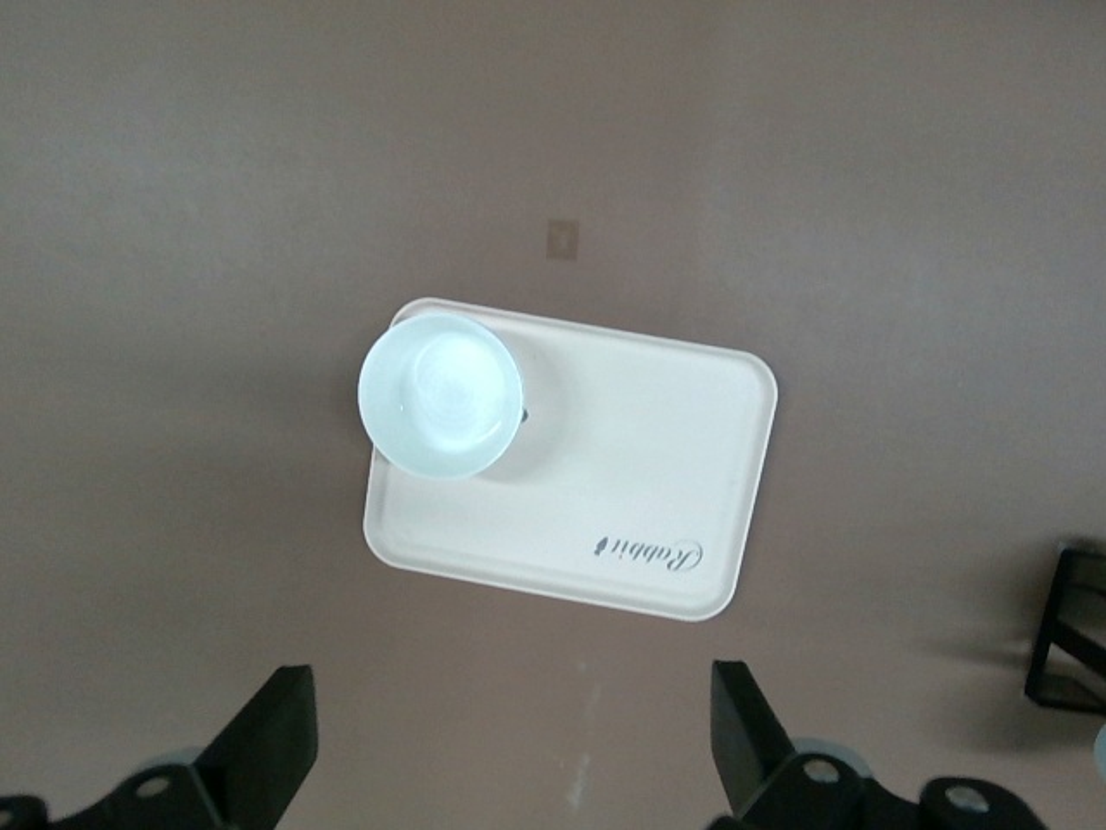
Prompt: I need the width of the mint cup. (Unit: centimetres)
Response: 11.8 cm

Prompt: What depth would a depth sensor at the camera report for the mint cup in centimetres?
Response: 51.7 cm

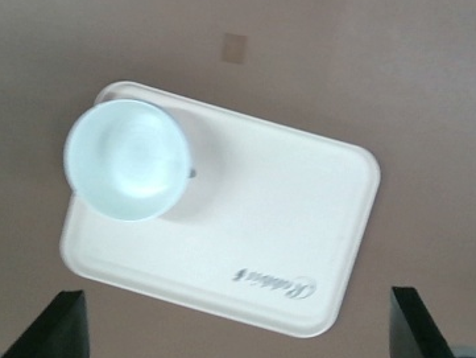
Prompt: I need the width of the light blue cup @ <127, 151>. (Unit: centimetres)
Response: 11.9 cm

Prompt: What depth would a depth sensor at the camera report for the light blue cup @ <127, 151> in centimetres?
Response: 52.9 cm

